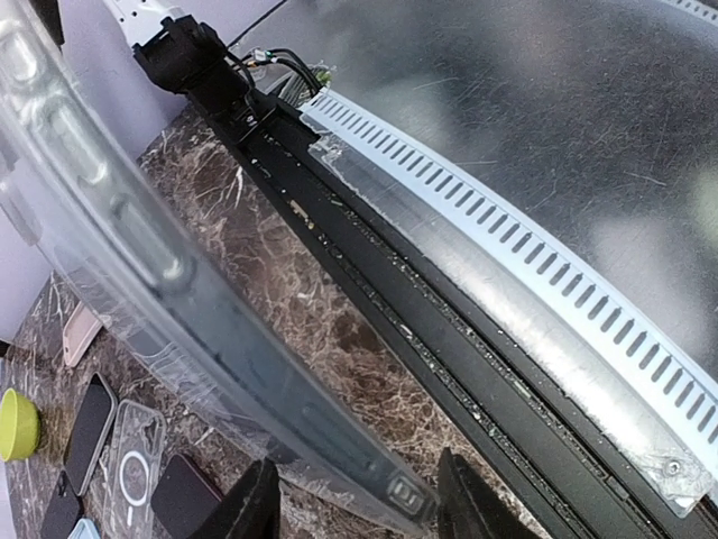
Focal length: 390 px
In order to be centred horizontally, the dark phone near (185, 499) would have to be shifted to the right.
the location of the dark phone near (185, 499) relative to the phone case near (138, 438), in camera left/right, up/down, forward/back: 73 millimetres to the right, 22 millimetres down and 57 millimetres back
